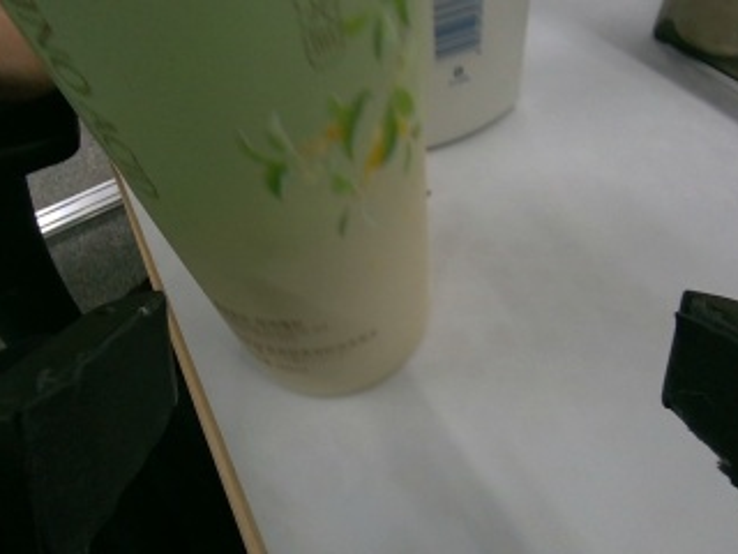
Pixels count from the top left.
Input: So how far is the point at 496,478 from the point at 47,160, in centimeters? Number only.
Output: 31.3
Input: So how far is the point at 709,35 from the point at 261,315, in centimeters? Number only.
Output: 27.7
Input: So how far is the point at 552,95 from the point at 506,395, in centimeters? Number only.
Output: 17.6
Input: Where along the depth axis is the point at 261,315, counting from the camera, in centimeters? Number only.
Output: 14.2
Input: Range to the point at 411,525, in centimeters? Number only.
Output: 16.5
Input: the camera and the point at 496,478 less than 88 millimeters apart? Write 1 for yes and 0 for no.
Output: 0
